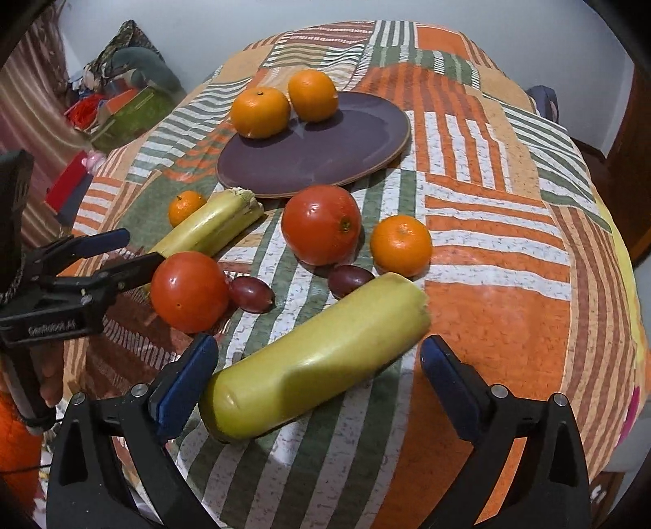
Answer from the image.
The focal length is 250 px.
### the depth at the spot at [339, 302]?
Around 110 mm

### Depth to the spot at [276, 121], please.
Around 227 mm

### Order the spot at [473, 347] and the spot at [157, 246] by distance to the camera: which is closest?
The spot at [473, 347]

